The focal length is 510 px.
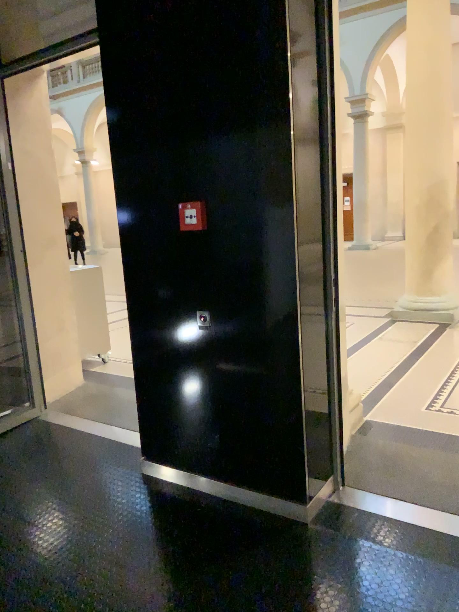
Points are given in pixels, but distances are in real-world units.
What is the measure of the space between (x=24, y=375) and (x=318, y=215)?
271 centimetres

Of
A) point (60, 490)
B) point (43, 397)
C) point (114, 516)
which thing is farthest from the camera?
point (43, 397)

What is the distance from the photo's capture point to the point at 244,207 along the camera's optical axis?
2.30 m

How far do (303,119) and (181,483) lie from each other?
1.96 meters

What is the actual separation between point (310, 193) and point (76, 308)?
3.25 meters

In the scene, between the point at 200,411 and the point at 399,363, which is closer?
the point at 200,411

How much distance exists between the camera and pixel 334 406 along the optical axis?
9.44 ft

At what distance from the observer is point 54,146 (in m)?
4.28

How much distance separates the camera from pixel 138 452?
3154 mm

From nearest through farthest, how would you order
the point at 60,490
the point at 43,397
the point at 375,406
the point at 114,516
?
1. the point at 114,516
2. the point at 60,490
3. the point at 375,406
4. the point at 43,397

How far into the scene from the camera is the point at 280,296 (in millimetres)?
2295

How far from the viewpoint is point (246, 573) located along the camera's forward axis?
2123 millimetres

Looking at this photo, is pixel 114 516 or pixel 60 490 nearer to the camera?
pixel 114 516

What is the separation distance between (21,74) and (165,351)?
2406 millimetres

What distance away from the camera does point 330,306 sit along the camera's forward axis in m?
2.76

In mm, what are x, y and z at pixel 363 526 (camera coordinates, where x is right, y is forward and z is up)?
(621, 2350, -1044)

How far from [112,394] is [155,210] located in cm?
224

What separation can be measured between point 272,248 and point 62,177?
9.29 ft

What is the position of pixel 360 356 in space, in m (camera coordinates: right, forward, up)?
(1.25, 4.82, -0.54)

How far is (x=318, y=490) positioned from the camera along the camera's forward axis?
8.36ft

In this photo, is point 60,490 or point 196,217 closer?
point 196,217

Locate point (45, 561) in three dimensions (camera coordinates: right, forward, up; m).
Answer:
(-0.83, 2.32, -1.19)

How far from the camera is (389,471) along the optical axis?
9.18 feet
